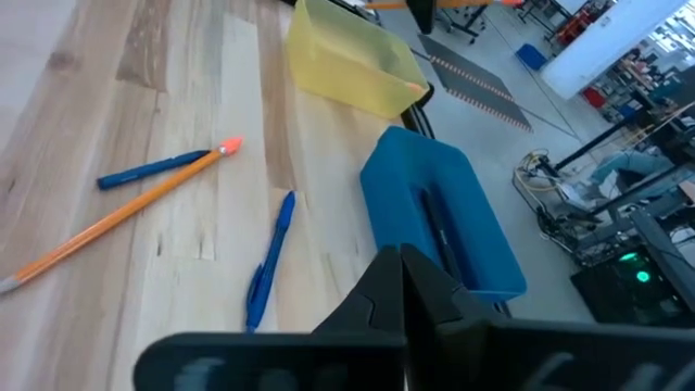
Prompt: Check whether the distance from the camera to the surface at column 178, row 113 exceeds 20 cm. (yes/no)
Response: Yes

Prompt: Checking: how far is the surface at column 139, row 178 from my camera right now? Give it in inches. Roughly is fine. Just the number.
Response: 10

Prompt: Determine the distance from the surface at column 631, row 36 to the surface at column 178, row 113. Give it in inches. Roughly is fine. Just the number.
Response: 248

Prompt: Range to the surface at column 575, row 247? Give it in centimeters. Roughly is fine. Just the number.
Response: 262

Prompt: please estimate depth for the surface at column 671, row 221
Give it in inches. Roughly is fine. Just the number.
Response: 93

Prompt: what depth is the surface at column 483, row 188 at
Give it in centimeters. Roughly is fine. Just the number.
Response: 246

